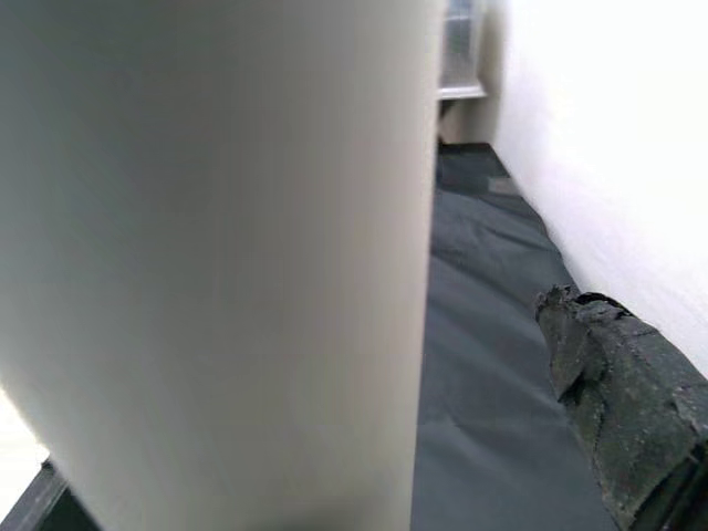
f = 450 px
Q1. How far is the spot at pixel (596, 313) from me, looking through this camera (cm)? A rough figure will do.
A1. 8 cm

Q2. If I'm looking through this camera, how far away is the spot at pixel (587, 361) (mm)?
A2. 77 mm

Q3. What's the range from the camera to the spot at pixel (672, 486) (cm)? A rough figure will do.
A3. 6 cm

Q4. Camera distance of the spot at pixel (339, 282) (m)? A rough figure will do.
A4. 0.04 m

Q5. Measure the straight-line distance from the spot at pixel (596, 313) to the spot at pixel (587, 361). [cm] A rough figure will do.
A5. 1 cm

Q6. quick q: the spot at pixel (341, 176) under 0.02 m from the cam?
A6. No

